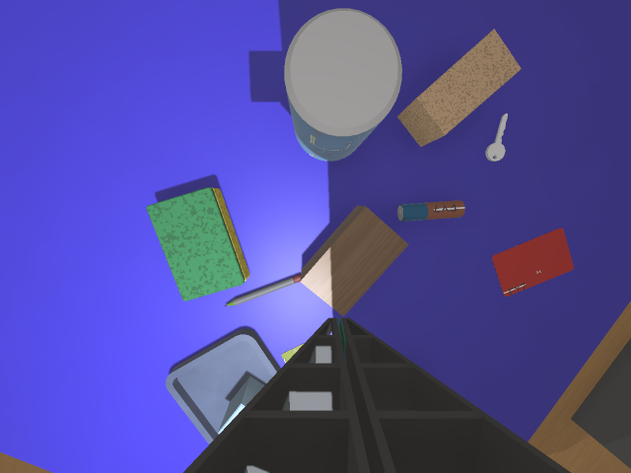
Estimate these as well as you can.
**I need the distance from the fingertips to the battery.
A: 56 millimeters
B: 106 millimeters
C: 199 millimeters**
C: 199 millimeters

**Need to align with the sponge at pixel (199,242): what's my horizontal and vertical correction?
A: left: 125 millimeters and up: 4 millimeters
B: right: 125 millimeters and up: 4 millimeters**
A: left: 125 millimeters and up: 4 millimeters

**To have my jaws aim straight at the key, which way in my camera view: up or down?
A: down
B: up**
B: up

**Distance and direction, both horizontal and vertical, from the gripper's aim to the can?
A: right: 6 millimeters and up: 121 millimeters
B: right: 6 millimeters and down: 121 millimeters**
A: right: 6 millimeters and up: 121 millimeters

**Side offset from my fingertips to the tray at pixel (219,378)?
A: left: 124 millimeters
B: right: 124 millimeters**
A: left: 124 millimeters

